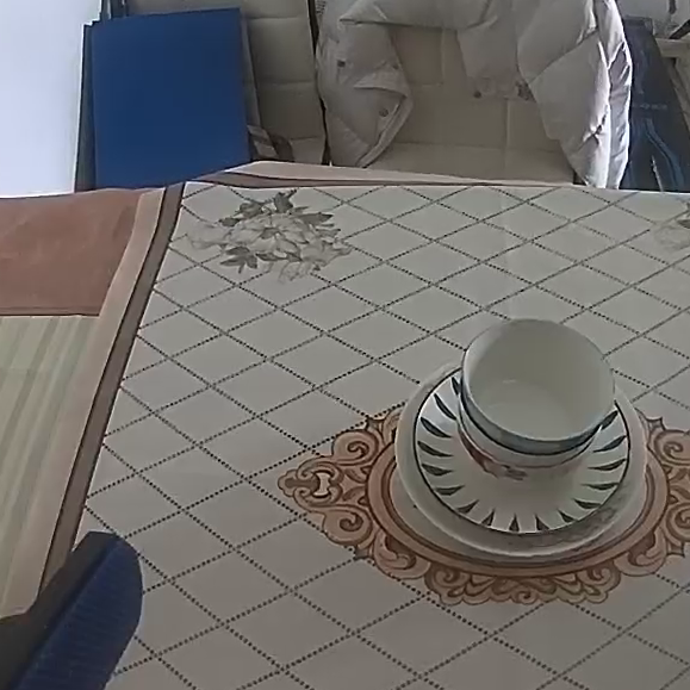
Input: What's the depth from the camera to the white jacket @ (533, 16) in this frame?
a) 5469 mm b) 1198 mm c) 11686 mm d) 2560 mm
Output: b
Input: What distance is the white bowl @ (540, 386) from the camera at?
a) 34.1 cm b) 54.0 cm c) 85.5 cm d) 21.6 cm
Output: b
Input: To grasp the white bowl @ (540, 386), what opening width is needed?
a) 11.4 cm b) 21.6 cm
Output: a
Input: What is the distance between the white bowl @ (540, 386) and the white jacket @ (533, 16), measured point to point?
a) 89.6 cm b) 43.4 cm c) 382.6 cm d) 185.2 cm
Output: a
